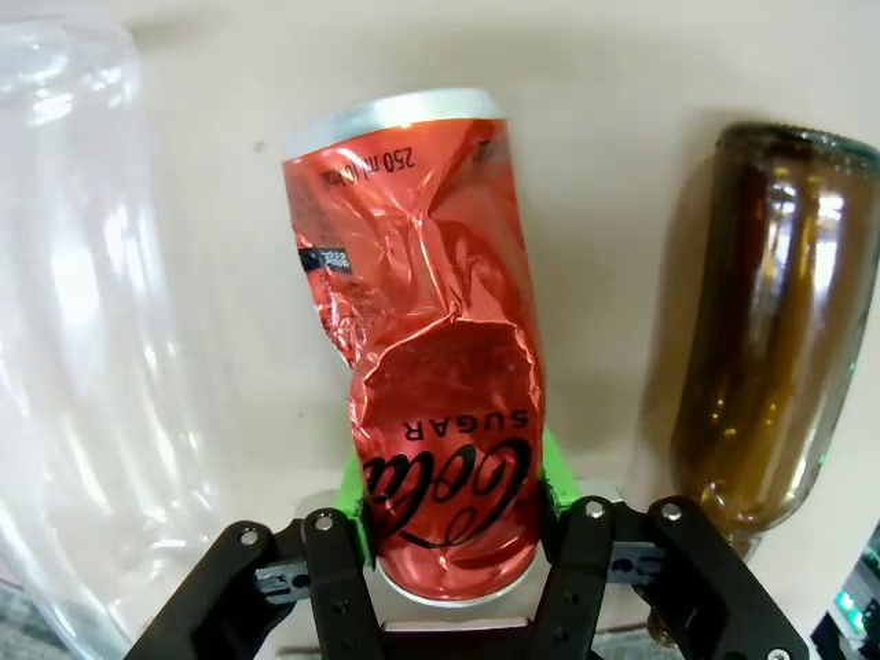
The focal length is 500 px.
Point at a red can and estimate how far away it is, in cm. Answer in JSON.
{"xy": [402, 193], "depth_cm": 9.1}
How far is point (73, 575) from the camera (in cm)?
19.8
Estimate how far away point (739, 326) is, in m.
0.115
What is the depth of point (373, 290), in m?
0.098
